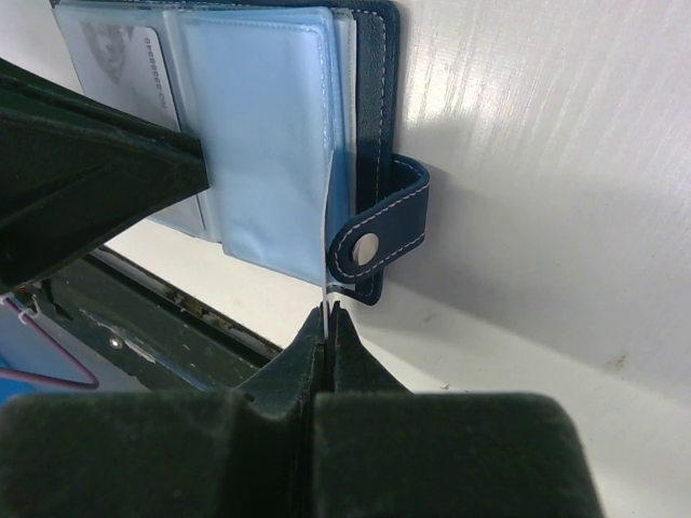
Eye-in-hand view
Q: Tell me the distance between the camera and the spot at x=338, y=467.
A) 15 millimetres B) 60 millimetres C) 30 millimetres
A: C
Q: I'd like the distance from the camera to the spot at x=545, y=256.
A) 180 millimetres B) 376 millimetres C) 125 millimetres D) 260 millimetres
A: C
Q: I want the depth gap: how far behind the spot at x=475, y=119 is the spot at x=91, y=168?
A) 50 millimetres B) 13 millimetres C) 98 millimetres D) 25 millimetres
A: D
Q: am i right that the spot at x=545, y=346 is further from camera than the spot at x=419, y=35
A) Yes B) No
A: A
Q: At what distance from the camera does the spot at x=231, y=189 appear?
A) 165 millimetres B) 245 millimetres
A: A
Q: How far is the spot at x=545, y=346 to the spot at x=338, y=467?
A) 129 millimetres B) 252 millimetres C) 66 millimetres D) 493 millimetres
A: A
